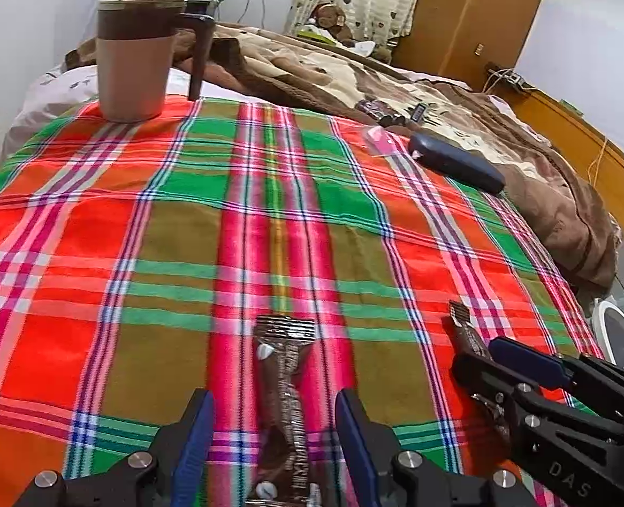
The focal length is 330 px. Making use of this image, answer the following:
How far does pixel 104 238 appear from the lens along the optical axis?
0.502 ft

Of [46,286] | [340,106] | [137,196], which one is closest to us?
[46,286]

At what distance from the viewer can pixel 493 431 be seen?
135 mm

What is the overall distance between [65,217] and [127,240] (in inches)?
2.00

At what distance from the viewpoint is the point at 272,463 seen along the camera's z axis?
9.0cm

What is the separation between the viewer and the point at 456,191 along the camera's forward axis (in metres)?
0.337

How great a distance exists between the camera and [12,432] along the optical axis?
7.0 cm

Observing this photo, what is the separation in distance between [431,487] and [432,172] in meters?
0.347

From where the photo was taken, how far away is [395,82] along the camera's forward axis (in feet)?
4.433

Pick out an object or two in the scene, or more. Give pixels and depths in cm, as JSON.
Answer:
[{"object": "plaid blanket", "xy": [77, 236], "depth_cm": 14.9}]

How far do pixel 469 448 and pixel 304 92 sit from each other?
595mm

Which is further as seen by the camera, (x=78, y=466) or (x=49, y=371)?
(x=49, y=371)

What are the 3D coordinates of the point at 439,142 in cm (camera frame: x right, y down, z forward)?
(16.2, -14.6, 38.2)

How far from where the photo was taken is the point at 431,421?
132 millimetres

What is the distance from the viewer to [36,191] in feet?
0.550

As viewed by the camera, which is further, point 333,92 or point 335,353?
point 333,92

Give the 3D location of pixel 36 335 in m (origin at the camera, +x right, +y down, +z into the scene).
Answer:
(-0.120, 0.030, 0.104)

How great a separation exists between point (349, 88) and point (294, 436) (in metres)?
0.859
